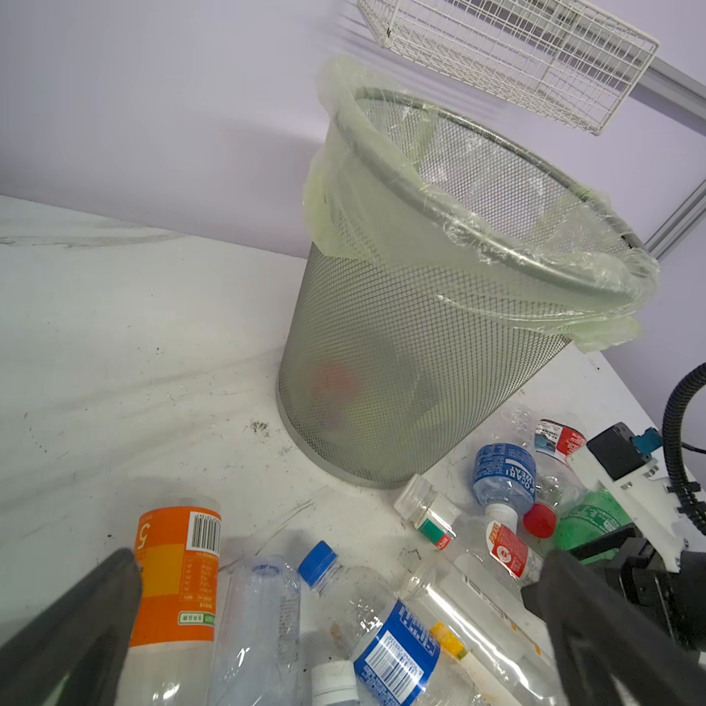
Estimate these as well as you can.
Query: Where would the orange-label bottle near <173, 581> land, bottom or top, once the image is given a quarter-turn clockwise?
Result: Top.
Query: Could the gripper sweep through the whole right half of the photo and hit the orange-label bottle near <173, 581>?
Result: No.
